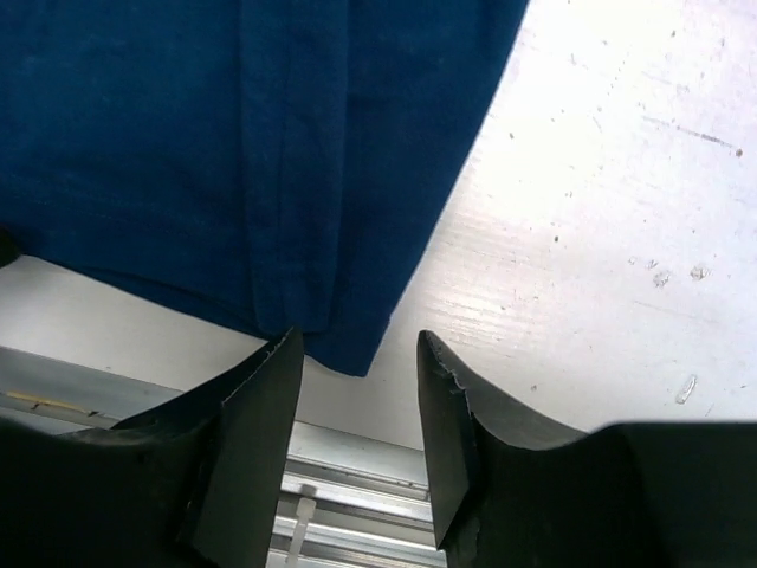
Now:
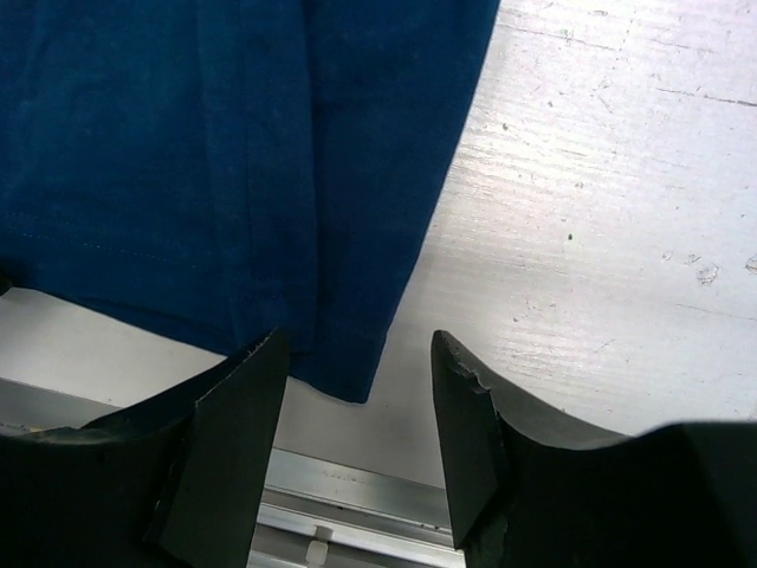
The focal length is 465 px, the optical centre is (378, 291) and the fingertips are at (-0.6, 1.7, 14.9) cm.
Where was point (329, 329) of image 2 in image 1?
[342, 310]
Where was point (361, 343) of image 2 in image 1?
[368, 323]
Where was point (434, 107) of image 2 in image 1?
[454, 112]
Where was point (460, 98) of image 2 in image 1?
[478, 107]
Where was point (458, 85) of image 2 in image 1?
[477, 95]
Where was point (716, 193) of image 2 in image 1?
[675, 211]
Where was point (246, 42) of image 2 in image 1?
[294, 37]
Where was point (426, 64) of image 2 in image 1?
[450, 71]
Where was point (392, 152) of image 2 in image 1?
[411, 150]
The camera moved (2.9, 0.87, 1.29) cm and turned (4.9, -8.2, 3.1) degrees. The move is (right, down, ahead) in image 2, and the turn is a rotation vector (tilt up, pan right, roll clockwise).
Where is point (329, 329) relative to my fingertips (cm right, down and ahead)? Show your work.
Match in image 1: (342, 310)
Lens distortion: small
With the camera's turn undone = (342, 310) rotated by (-4.9, 8.2, -3.1) degrees = (411, 350)
Shift in x = 411 - 329 = 82 px
Pixels from centre = 411 - 378 = 33 px
Depth = (focal length * move right - pixels from centre * move ahead) / shift = (465 * 2.9 - 33 * 1.29) / 82 = (1348.5 - 42.57) / 82 = 1305.93 / 82 = 15.9 cm
Right of the camera = (x - centre x) * depth / focal length = (329 - 378) * 15.9 / 465 = -1.7 cm
Down from the camera = (y - centre y) * depth / focal length = (329 - 291) * 15.9 / 465 = 1.3 cm
Offset = (right, down, depth) - fingertips = (-1.7, 1.3, 15.9) - (-0.6, 1.7, 14.9) = (-1.1, -0.4, 1.0) cm
Is that point where the fingertips would close? maybe
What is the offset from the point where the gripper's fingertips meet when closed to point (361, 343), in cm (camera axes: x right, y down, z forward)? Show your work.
Match in image 1: (368, 323)
Lens distortion: small
With the camera's turn undone = (368, 323) rotated by (-4.9, 8.2, -3.1) degrees = (438, 362)
Shift in x = 438 - 361 = 77 px
Pixels from centre = 438 - 378 = 60 px
Depth = (focal length * move right - pixels from centre * move ahead) / shift = (465 * 2.9 - 60 * 1.29) / 77 = (1348.5 - 77.4) / 77 = 1271.1 / 77 = 16.5 cm
Right of the camera = (x - centre x) * depth / focal length = (361 - 378) * 16.5 / 465 = -0.6 cm
Down from the camera = (y - centre y) * depth / focal length = (343 - 291) * 16.5 / 465 = 1.8 cm
Offset = (right, down, depth) - fingertips = (-0.6, 1.8, 16.5) - (-0.6, 1.7, 14.9) = (0.0, 0.1, 1.6) cm
Is that point where the fingertips would close? maybe
